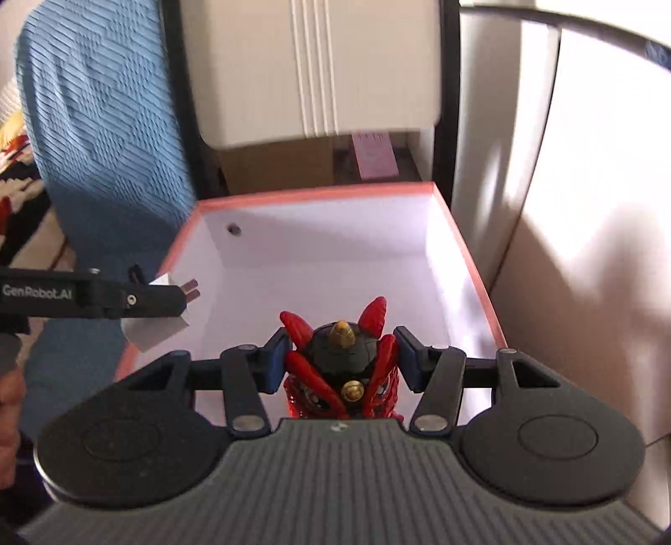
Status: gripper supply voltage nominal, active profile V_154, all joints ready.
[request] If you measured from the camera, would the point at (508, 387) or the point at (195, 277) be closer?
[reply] the point at (508, 387)
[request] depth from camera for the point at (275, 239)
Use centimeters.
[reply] 41 centimeters from the camera.
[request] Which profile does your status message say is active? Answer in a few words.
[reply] Profile V_154
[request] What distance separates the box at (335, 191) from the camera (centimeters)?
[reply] Around 37 centimeters.
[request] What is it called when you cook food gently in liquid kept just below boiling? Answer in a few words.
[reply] Simmering
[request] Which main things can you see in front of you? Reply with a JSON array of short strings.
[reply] ["red and black horned object with gold details", "white bin with pink rim", "beige chair back with black frame", "blue textured fabric", "black gripper", "small pink box"]
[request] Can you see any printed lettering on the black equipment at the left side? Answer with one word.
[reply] Yes
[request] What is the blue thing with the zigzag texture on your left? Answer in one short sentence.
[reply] It is a piece of quilted-looking fabric, like a blanket or cover.
